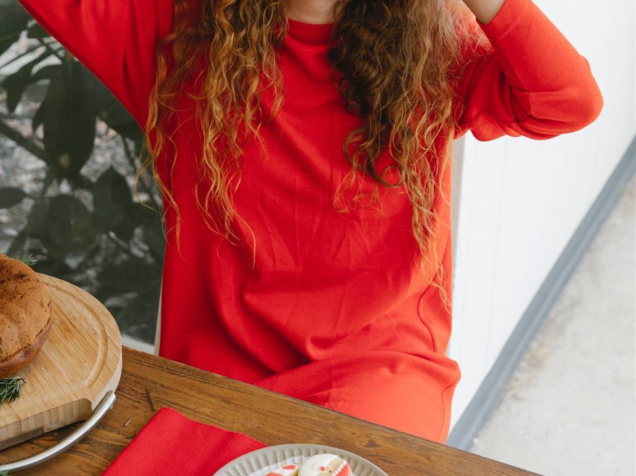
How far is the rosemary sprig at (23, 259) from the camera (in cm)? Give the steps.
Edges: (9, 256), (33, 268)
Real span ≈ 3.8 cm
Apparent span = √((33 − 9)² + (268 − 256)²) = 27 px
Focal length ≈ 940 px
Depth = focal length × real span / apparent span = 940 × 3.8 / 27 = 132.3 cm
